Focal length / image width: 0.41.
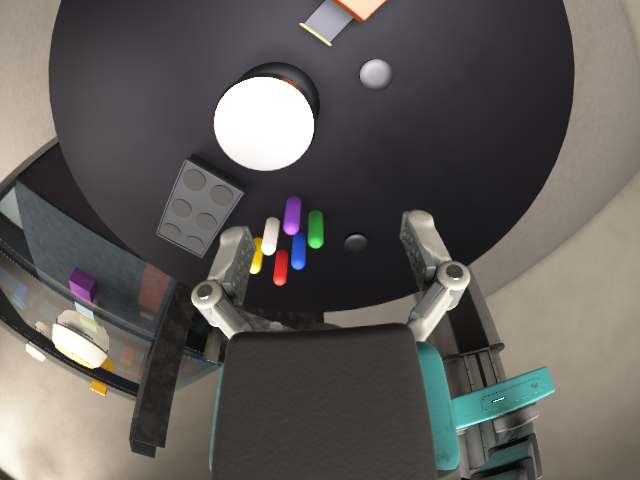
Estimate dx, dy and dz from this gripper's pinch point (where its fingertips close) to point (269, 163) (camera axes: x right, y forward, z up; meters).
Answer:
(-0.070, 0.211, 0.097)

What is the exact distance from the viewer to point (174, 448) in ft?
7.81

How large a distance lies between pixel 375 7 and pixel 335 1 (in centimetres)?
5.5

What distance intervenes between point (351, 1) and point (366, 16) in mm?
28

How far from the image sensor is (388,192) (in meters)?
0.50

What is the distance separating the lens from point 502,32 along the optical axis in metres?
0.26

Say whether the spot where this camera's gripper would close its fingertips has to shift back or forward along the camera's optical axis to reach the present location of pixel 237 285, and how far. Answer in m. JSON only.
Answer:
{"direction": "back", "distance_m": 0.021}

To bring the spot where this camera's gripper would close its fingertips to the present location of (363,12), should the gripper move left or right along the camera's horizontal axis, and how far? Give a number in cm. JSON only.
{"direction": "right", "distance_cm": 5.2}

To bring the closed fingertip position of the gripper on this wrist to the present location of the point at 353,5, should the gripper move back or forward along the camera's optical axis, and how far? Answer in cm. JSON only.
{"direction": "forward", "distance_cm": 11.0}

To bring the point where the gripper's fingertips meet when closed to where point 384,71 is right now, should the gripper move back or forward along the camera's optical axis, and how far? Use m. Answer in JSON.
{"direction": "forward", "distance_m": 0.206}

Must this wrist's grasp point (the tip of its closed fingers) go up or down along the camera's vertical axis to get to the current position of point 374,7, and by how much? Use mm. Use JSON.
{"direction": "up", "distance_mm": 288}

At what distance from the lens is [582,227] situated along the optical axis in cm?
156.5

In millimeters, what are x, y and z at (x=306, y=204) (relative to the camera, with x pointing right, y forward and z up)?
(-27, 515, 71)

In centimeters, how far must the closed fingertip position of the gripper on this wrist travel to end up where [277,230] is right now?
41.1

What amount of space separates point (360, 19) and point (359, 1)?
0.03m

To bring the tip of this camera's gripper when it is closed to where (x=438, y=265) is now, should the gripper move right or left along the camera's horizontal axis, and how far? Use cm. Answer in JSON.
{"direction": "right", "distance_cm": 4.2}

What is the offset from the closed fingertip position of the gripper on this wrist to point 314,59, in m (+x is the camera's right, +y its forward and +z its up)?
(-0.011, 0.204, 0.265)

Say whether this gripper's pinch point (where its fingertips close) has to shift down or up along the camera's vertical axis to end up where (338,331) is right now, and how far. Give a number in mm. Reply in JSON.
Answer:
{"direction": "down", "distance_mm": 19}

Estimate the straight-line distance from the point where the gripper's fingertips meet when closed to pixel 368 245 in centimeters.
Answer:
49.1

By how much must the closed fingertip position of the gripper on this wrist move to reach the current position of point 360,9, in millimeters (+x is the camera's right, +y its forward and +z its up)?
(48, 113, 284)
